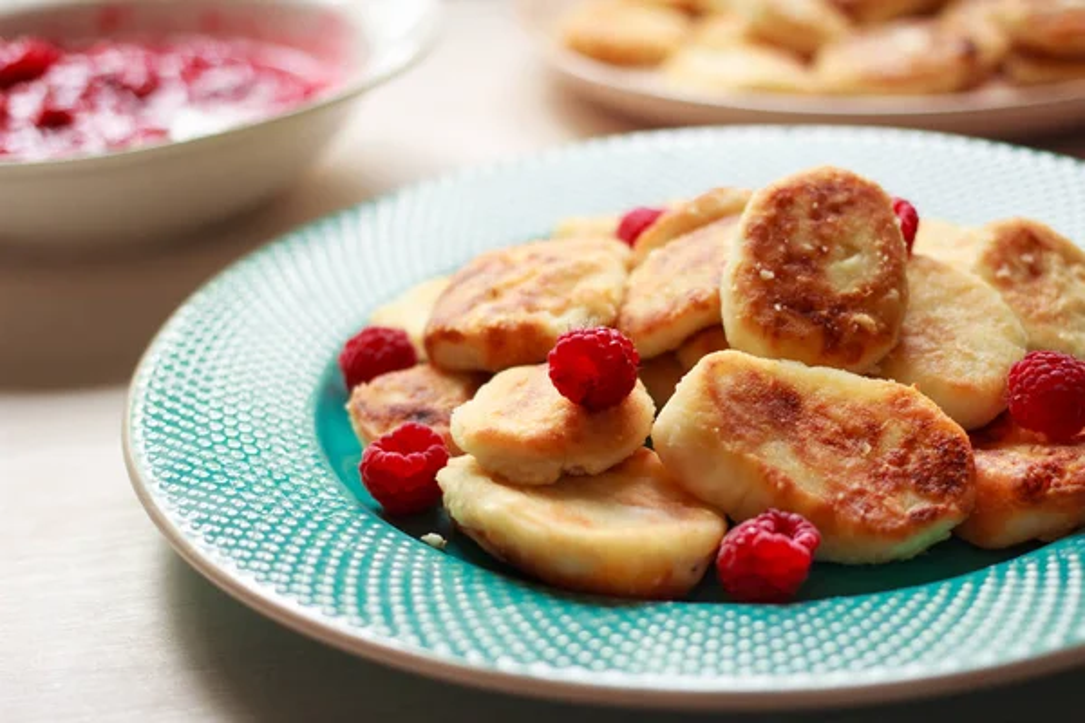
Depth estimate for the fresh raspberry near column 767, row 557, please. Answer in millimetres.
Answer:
That's 378 millimetres.
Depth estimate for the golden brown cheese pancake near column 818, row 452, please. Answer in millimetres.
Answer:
That's 400 millimetres.
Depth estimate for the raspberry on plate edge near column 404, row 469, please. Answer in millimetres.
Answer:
That's 415 millimetres.
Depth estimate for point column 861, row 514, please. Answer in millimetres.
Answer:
That's 390 millimetres.
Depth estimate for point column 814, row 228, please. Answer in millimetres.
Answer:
That's 435 millimetres.
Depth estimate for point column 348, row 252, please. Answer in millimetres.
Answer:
That's 539 millimetres.
